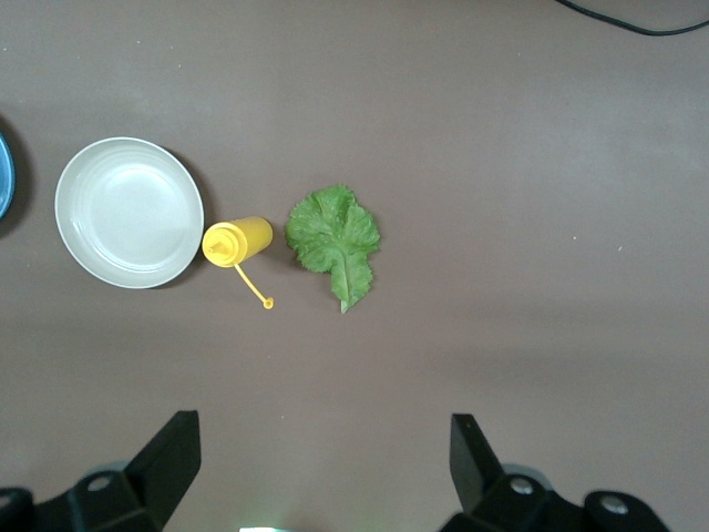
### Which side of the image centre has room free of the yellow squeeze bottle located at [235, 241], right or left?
right

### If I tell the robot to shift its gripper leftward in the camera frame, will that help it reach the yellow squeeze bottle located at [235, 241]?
yes

